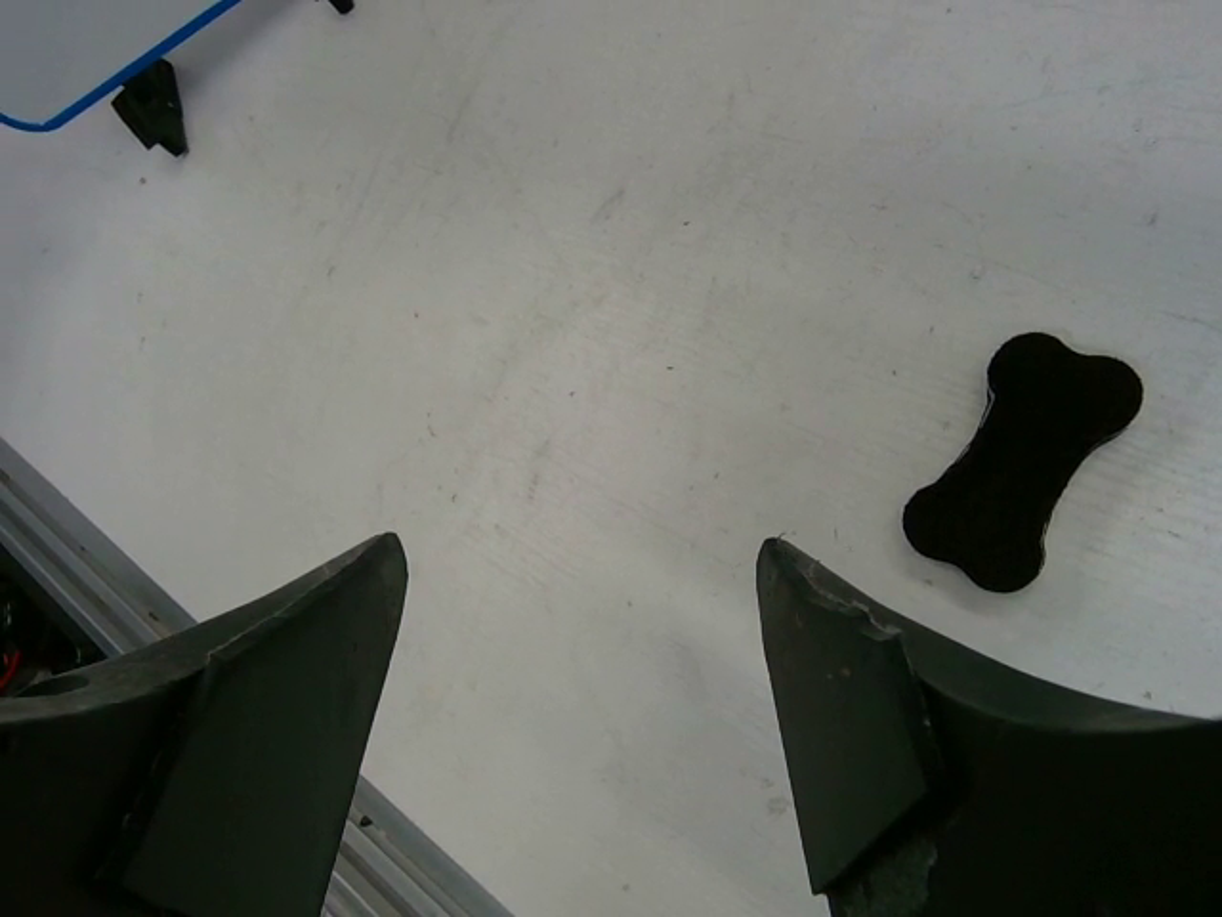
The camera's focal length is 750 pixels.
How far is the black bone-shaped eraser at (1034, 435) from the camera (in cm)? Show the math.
Actual span ~ 6.8 cm
Edges: (958, 567), (1083, 353)
Span in pixels = sqrt((1083 - 958)**2 + (567 - 353)**2) = 248 px
Distance = focal length * actual span / span in pixels = 750 * 6.8 / 248 = 20.6 cm
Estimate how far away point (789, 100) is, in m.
0.272
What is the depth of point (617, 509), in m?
0.290
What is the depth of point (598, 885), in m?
0.278
